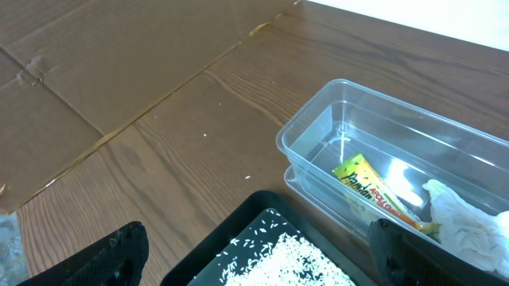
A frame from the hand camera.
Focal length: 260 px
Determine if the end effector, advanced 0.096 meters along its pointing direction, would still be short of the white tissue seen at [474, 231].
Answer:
yes
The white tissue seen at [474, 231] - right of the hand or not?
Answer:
yes
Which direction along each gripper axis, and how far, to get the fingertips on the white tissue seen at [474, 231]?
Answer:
right: 0.228 meters; down: 0.128 meters; forward: 0.129 meters
